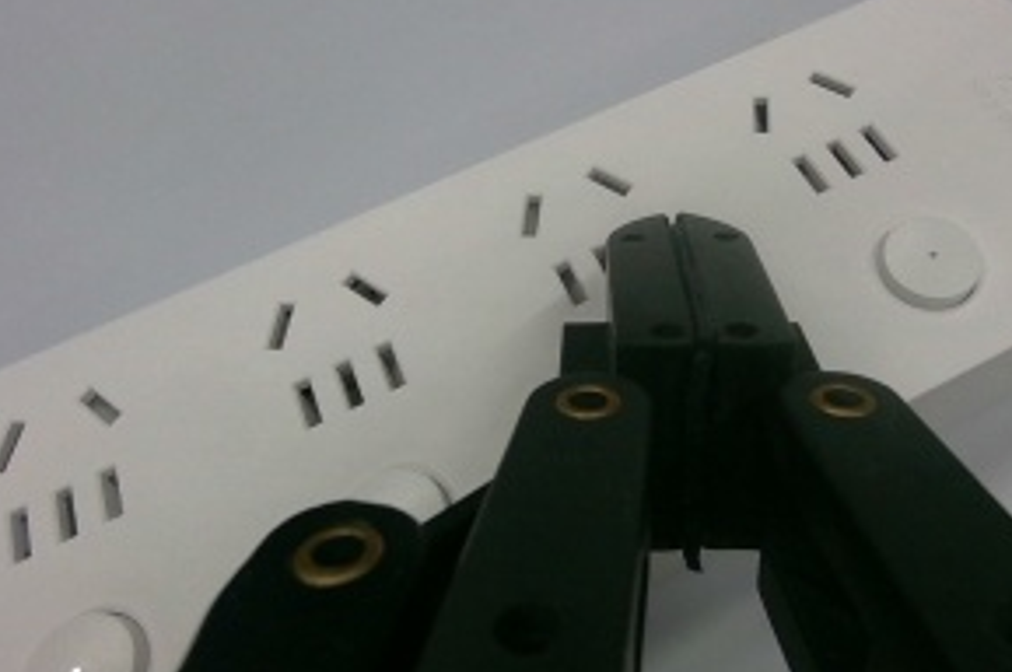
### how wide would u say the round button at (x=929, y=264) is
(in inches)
0.6 inches

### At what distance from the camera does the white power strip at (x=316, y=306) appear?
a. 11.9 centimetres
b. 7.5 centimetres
a

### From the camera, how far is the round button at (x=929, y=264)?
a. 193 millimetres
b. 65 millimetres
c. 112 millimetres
c

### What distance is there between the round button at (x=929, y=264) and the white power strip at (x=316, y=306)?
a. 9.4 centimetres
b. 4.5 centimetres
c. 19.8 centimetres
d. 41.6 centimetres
a

